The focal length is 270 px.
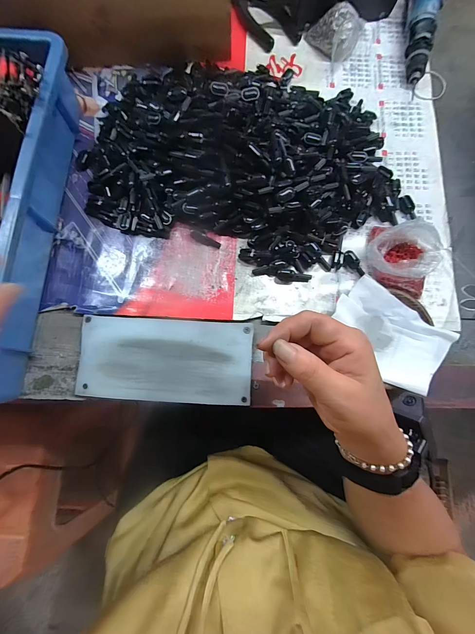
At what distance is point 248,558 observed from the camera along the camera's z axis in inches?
9.47

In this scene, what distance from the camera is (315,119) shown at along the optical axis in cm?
36.3

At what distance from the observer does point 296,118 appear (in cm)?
36.3

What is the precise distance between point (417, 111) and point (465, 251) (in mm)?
219

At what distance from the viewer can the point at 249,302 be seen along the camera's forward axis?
338 millimetres

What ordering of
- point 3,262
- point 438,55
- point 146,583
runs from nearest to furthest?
1. point 146,583
2. point 3,262
3. point 438,55

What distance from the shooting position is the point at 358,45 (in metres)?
0.420

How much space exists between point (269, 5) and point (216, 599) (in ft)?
2.328

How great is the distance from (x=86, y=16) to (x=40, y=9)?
51 mm

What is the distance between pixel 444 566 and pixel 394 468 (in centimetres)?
11.9

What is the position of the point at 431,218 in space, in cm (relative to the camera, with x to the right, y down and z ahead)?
(25.6, -12.9, 36.1)

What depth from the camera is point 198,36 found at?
1.251 feet

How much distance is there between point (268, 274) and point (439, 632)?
334mm

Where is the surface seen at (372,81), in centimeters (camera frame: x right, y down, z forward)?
(20.1, -35.0, 40.8)

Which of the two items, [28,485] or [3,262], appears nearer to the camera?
[3,262]

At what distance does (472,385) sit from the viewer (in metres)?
0.321

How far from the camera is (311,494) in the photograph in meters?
0.343

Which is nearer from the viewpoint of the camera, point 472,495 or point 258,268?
point 258,268

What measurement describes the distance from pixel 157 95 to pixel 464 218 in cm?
43.5

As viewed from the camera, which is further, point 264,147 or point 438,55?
point 438,55

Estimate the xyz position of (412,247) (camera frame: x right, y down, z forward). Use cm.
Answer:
(22.2, -8.8, 34.6)

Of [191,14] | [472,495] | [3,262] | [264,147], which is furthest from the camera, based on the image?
[472,495]

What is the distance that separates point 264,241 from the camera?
1.115 ft
